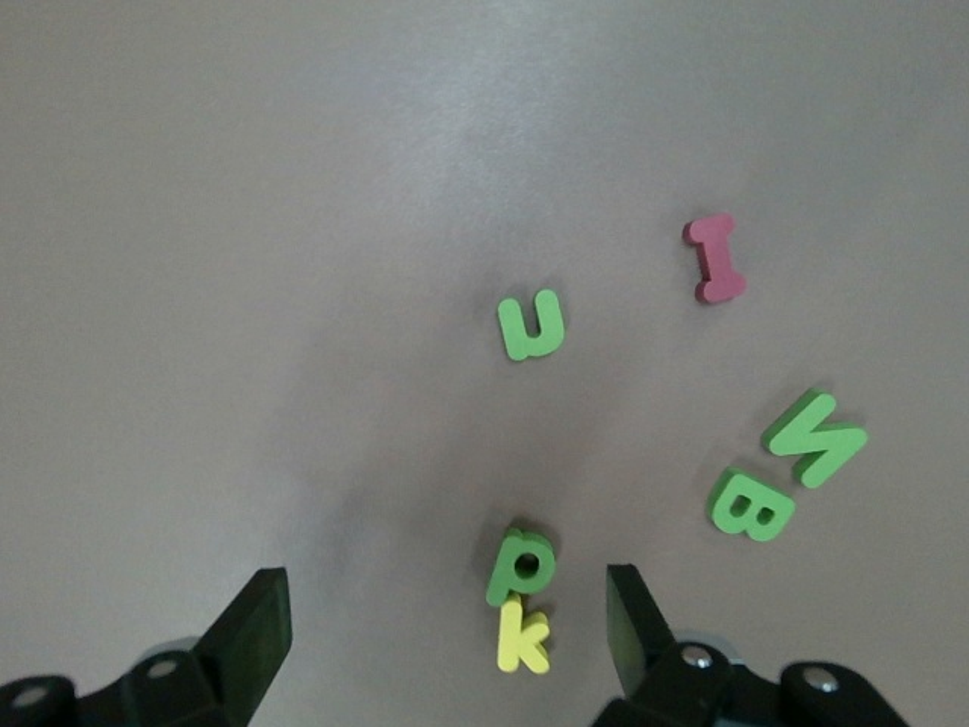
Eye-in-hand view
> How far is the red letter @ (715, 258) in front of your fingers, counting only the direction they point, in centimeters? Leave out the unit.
6.5
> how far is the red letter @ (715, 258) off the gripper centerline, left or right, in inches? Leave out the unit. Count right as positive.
+3.8
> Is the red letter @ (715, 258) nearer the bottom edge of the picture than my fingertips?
no
